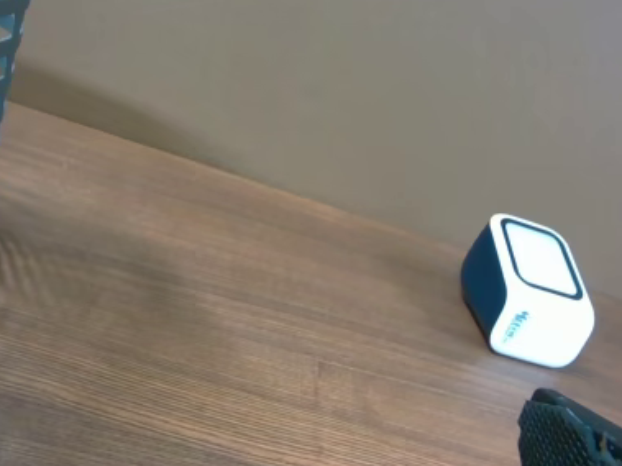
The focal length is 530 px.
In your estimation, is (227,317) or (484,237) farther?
(484,237)

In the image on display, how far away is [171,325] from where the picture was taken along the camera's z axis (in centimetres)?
36.6

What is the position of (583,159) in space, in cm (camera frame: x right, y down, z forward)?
(30.3, -8.2, 63.4)

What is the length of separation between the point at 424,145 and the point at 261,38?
217 millimetres

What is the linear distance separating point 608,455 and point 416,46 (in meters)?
0.545

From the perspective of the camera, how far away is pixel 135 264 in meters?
0.407

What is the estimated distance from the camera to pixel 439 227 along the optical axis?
2.210 feet

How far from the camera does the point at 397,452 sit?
1.146 ft

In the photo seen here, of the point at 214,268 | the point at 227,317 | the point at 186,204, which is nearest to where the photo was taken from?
the point at 227,317

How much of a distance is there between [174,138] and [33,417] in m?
0.405

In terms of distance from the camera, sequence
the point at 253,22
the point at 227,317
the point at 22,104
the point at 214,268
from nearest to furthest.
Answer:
1. the point at 227,317
2. the point at 214,268
3. the point at 253,22
4. the point at 22,104

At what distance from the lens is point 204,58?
1.868 ft

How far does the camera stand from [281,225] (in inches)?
21.85

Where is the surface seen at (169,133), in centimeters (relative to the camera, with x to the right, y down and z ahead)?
(-16.6, -11.6, 60.9)

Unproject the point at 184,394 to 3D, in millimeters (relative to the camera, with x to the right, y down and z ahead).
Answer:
(-77, 98, 318)

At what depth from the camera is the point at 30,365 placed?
0.291 meters

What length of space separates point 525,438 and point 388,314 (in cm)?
39.5

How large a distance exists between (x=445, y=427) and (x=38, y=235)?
33.3cm

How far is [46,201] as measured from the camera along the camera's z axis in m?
0.434

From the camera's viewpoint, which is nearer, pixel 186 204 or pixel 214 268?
pixel 214 268

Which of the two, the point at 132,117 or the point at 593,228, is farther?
the point at 593,228

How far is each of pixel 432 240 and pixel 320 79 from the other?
23.6cm

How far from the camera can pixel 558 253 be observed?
53.7cm
